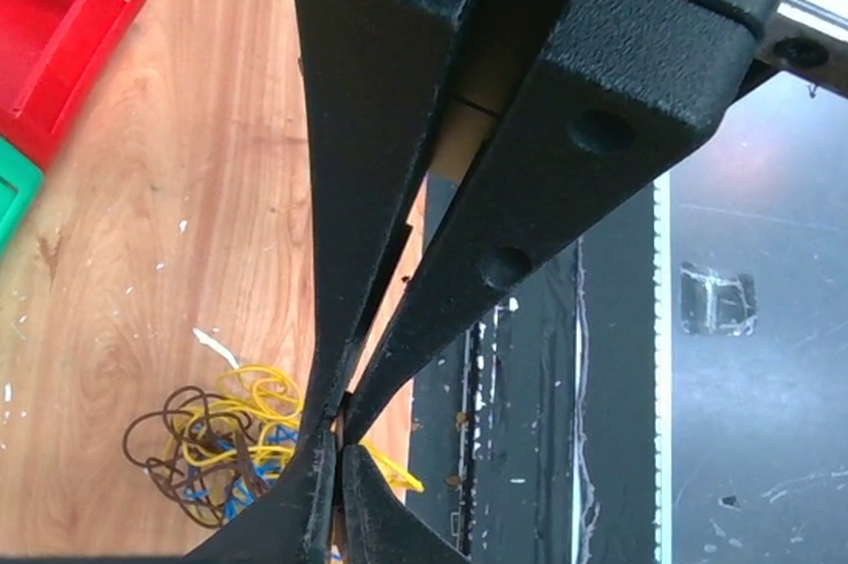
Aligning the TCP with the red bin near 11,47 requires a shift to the left.
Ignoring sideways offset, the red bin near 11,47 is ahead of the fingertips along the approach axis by 281 millimeters.
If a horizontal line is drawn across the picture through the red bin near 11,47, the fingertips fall below it.
